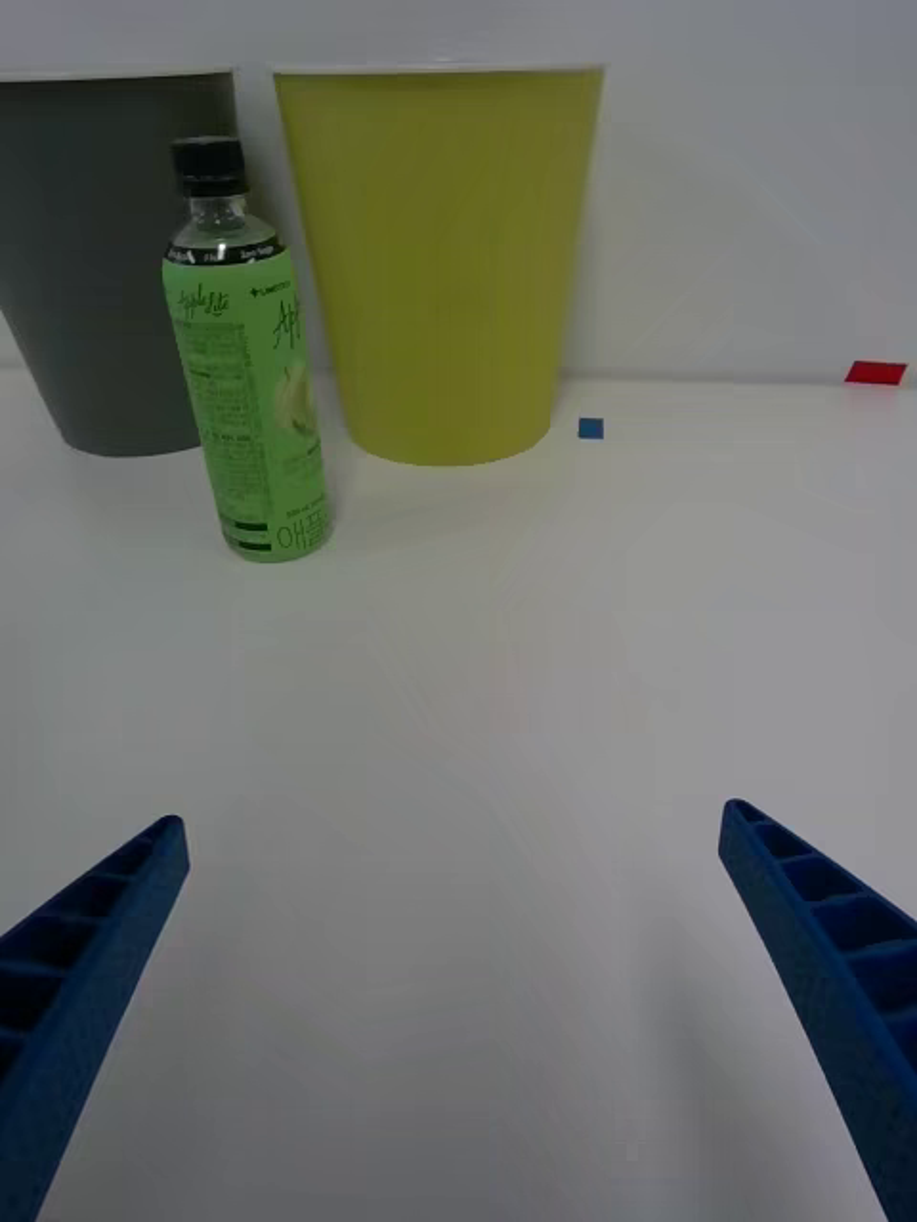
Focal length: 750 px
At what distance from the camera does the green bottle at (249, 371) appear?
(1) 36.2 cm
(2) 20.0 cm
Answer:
(1)
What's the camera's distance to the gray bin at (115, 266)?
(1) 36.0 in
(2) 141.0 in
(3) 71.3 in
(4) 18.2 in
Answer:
(4)
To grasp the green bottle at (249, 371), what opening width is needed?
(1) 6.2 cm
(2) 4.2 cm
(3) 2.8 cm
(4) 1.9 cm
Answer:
(1)
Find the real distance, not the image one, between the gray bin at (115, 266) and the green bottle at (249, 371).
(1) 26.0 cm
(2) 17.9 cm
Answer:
(2)
